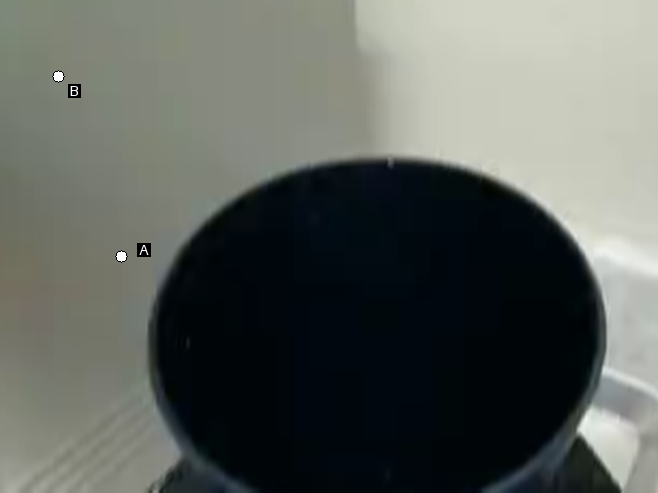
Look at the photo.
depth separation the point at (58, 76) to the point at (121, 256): 3.6cm.
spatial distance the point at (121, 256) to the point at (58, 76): 6.8cm.
